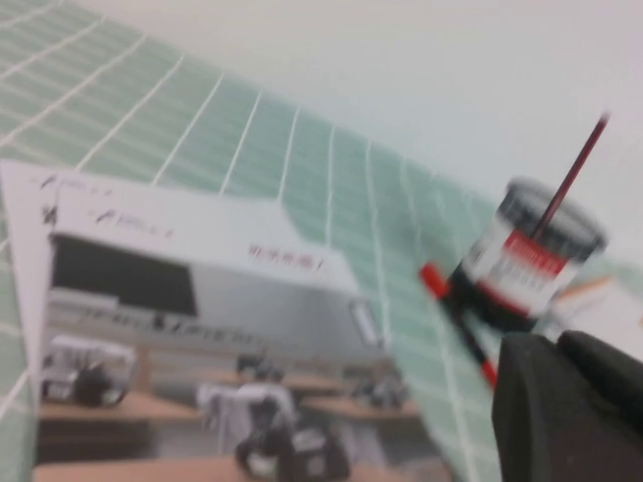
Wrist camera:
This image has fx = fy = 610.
Input: Need the closer of pixel (618, 262) and the pen at (457, 321) to the camera. Use a full sentence.
Output: Of pixel (618, 262) and the pen at (457, 321), the one in front from the camera's view is the pen at (457, 321).
Input: distance the pen at (457, 321) and pixel (228, 196)
Use a full sentence.
Output: Measured point to point, the pen at (457, 321) and pixel (228, 196) are 232 mm apart.
Input: How far off is pixel (198, 194) from whoever took this picture? Use a full sentence.
Output: In camera coordinates, pixel (198, 194) has a depth of 529 mm.
Input: From the camera, how far is pixel (228, 196)? Use a full sentence.
Output: Looking through the camera, pixel (228, 196) is about 550 mm away.
Input: Please report the distance between the lens and pixel (377, 264). Use a full sentence.
Output: From the viewpoint of this photo, pixel (377, 264) is 564 mm away.
Input: What's the depth of pixel (441, 259) in this frame? Use a full sentence.
Output: Pixel (441, 259) sits 636 mm from the camera.
Input: depth of pixel (308, 43)
Use a full sentence.
Output: Pixel (308, 43) has a depth from the camera of 813 mm.
